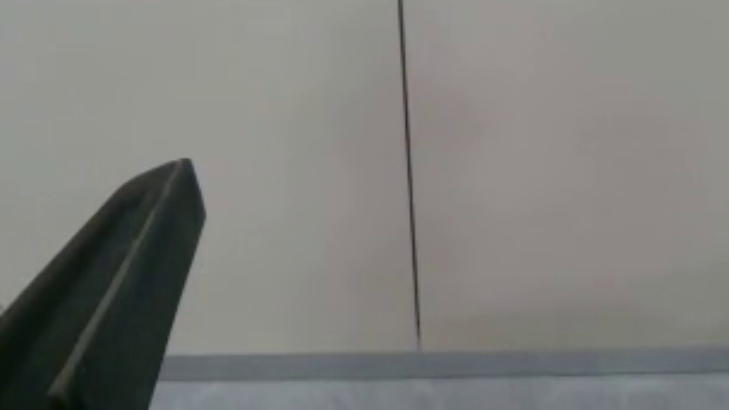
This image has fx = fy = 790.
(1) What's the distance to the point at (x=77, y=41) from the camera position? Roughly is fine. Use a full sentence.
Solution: In this image, the depth of the point at (x=77, y=41) is roughly 56 centimetres.
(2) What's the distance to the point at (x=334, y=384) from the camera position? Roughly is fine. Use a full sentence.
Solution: In this image, the depth of the point at (x=334, y=384) is roughly 86 centimetres.
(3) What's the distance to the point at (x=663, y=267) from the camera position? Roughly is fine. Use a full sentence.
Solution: In this image, the depth of the point at (x=663, y=267) is roughly 68 centimetres.
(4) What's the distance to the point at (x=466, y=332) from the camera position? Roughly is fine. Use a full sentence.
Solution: In this image, the depth of the point at (x=466, y=332) is roughly 75 centimetres.
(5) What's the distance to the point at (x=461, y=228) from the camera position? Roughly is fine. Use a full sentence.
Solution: In this image, the depth of the point at (x=461, y=228) is roughly 66 centimetres.
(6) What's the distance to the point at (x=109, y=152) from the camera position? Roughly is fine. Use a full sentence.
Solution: In this image, the depth of the point at (x=109, y=152) is roughly 62 centimetres.
